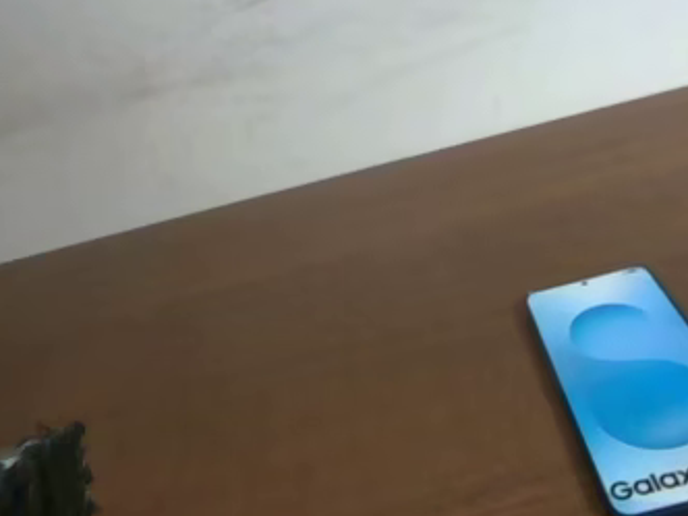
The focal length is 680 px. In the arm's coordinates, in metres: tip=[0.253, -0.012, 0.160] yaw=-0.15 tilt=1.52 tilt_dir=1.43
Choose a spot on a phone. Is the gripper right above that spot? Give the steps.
Phone: at (657, 403)
Going straight down, the gripper lands: below the image
Error right in the image ≈ 0.079 m
Error up in the image ≈ 0.165 m
Image right, in the arm's axes = (cos(yaw), sin(yaw)) = (cos(-0.15), sin(-0.15)) = (0.989, -0.149)
Image up, in the arm's axes = (-sin(yaw), cos(yaw)) = (0.149, 0.989)
Move = error right × image right + error up × image up = 0.079 × (0.989, -0.149) + 0.165 × (0.149, 0.989) = (0.103, 0.151) m
New position = tip + move = (0.253, -0.012) + (0.103, 0.151) = (0.356, 0.139) m
Length of the move = √(0.103² + 0.151²) = 0.183 m
Lined up (within 0.02 m)? 0.183 ≥ 0.02, so no
